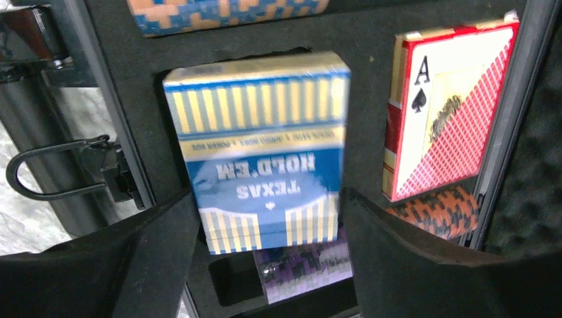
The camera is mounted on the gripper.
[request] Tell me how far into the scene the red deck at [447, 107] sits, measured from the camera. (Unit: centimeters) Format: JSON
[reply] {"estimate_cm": 15.7}
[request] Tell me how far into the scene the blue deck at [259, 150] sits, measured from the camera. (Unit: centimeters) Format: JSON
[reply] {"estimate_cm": 12.0}
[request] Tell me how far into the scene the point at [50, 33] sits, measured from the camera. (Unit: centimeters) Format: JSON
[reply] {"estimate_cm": 10.5}
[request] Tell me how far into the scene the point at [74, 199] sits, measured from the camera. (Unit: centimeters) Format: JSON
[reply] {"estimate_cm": 15.8}
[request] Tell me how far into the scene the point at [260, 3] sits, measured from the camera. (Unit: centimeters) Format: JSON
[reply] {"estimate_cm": 10.3}
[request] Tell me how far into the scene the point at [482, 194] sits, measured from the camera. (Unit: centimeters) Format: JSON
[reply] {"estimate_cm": 21.7}
